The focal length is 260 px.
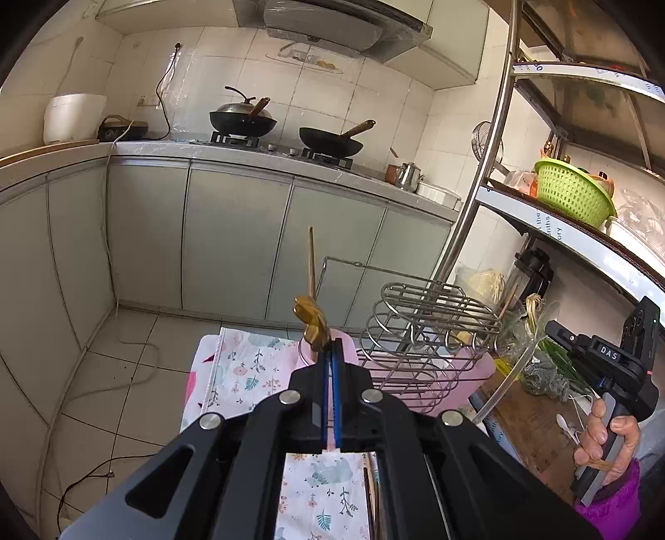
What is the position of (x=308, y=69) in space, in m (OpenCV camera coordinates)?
(-0.124, -1.207, 1.067)

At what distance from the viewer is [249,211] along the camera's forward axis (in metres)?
0.900

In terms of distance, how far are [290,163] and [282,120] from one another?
0.620 m

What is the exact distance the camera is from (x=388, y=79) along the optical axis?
117.5 cm

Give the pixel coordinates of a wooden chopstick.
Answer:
(311, 258)

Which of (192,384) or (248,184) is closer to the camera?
(192,384)

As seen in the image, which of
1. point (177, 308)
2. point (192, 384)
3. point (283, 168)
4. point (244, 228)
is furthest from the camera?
point (177, 308)

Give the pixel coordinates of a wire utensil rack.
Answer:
(428, 320)

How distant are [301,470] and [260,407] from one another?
0.282m

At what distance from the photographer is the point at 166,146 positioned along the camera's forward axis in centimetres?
68.0

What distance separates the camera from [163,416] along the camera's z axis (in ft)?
2.102

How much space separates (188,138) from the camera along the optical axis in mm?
1114

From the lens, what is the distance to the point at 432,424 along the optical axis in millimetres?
70

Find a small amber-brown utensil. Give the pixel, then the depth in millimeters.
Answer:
(310, 318), 127 millimeters

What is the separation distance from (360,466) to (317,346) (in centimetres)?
29.0

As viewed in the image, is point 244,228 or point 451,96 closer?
point 244,228

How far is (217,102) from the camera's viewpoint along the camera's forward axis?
3.459ft

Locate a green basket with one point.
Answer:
(572, 191)

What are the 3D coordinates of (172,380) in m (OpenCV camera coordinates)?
(-0.593, 0.366, 0.777)

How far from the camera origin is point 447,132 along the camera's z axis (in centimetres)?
116.7

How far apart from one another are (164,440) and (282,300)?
77.0 centimetres
